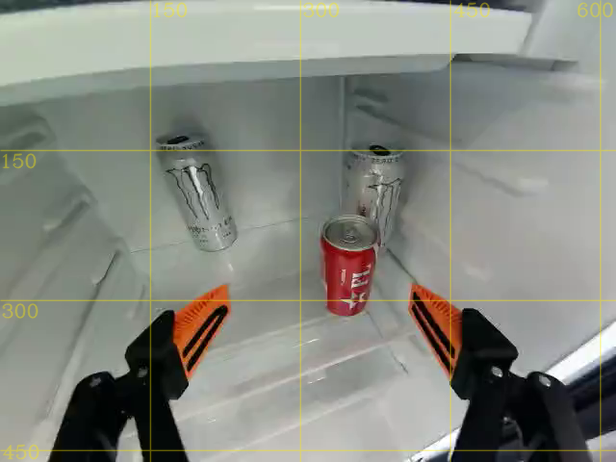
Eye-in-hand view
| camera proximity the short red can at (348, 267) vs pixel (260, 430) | The short red can at (348, 267) |
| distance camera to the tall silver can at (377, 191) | 0.234 m |
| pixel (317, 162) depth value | 0.384 m |
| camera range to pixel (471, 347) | 0.111 m |
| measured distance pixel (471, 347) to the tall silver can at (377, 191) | 0.161 m |
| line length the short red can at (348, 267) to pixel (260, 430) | 0.295 m |
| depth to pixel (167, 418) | 0.087 m |
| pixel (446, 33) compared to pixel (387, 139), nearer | Pixel (446, 33) |
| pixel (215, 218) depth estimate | 0.310 m |
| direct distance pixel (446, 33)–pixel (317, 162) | 0.302 m |
